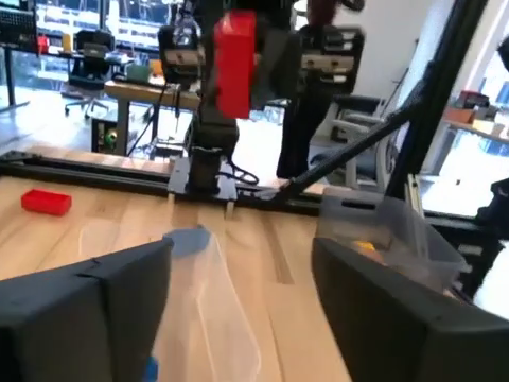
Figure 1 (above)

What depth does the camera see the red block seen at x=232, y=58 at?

about 244mm

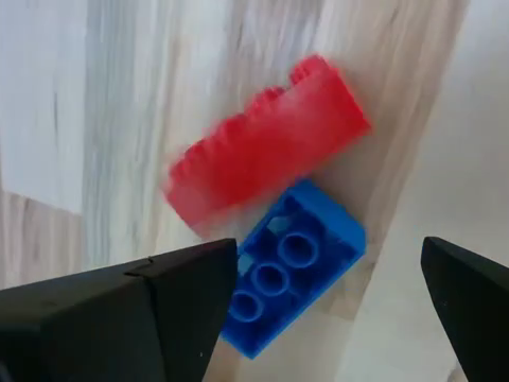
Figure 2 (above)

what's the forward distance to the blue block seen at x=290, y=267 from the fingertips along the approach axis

about 8mm

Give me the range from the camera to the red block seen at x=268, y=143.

about 107mm

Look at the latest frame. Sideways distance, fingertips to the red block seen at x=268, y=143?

19mm left

